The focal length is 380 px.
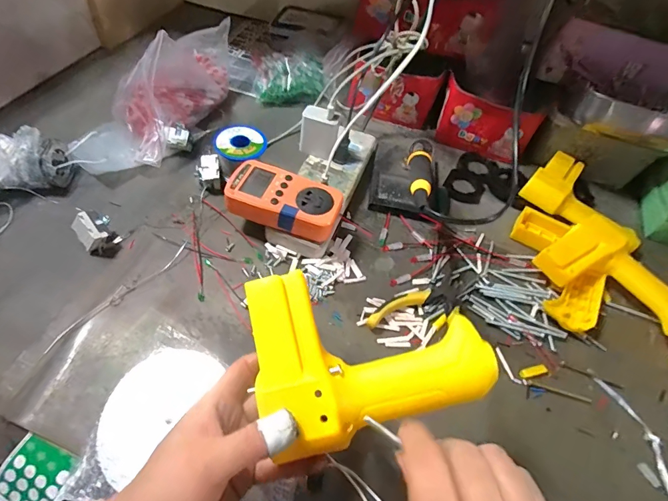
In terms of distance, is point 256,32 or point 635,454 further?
point 256,32

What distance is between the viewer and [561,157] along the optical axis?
1.929ft

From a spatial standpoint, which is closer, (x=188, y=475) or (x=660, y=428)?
(x=188, y=475)

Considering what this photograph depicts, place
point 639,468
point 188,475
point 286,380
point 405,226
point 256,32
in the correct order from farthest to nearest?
point 256,32, point 405,226, point 639,468, point 286,380, point 188,475

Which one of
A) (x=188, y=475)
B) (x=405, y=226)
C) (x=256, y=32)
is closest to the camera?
(x=188, y=475)

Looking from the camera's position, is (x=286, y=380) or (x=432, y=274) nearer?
(x=286, y=380)

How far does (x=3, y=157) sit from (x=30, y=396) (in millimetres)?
292

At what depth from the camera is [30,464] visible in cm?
29.3

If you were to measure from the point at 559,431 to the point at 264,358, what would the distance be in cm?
31.4

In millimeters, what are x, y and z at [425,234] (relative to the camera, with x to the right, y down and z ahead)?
(114, -20, 503)

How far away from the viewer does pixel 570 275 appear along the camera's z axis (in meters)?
0.45

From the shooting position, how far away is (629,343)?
46.0 cm

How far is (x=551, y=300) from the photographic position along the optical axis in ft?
1.51

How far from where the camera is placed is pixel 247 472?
24.1 cm

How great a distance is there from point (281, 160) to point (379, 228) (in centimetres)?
17.9

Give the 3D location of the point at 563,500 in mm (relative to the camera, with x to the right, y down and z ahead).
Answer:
(200, 220, 360)

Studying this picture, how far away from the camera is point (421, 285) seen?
0.46 meters

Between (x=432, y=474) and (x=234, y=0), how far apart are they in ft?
3.68

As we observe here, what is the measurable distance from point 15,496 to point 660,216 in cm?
78.4

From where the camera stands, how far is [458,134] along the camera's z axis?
23.93 inches

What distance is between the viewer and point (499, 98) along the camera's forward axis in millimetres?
660

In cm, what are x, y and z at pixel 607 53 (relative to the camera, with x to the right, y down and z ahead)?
(36.5, -26.6, 55.6)

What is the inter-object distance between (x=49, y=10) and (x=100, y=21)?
0.294 feet
